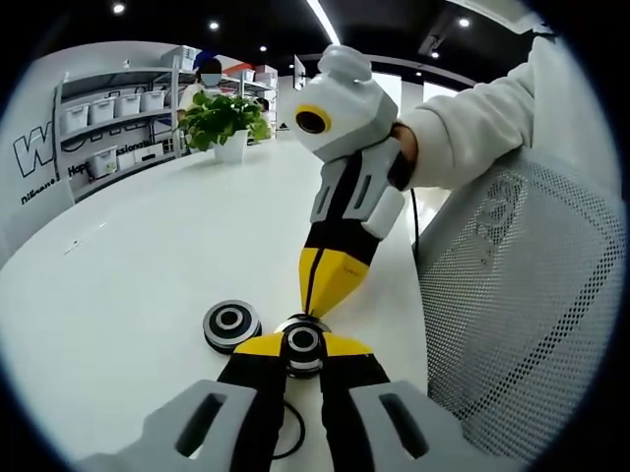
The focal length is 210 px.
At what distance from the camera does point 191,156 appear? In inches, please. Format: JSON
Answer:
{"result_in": 41.9}
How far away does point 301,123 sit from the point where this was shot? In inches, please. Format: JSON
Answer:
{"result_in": 5.4}
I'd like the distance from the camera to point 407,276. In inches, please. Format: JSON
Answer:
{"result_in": 8.0}
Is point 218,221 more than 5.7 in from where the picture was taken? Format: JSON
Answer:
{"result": true}
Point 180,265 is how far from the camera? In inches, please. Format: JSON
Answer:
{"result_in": 8.2}
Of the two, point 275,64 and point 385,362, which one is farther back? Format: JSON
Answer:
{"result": "point 275,64"}
